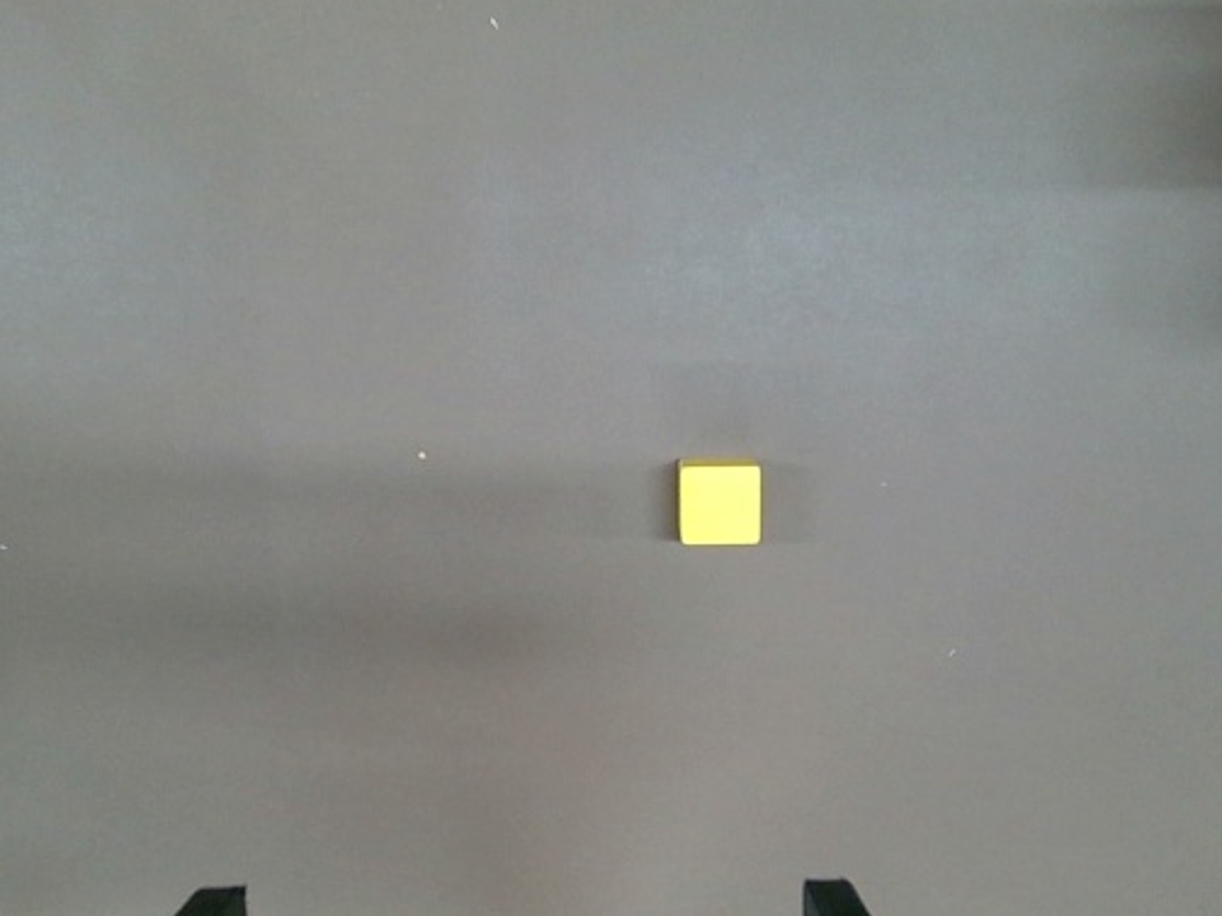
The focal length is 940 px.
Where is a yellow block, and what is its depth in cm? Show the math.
Location: (720, 492)
Endpoints: (719, 460), (719, 545)
Span in the image = 545 - 460 = 85 px
Real span ~ 5.3 cm
Distance from the camera = focal length * real span / span in the image = 940 * 5.3 / 85 = 58.6 cm
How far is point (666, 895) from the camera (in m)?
0.701
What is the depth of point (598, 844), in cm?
69.5
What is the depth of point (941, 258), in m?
0.591
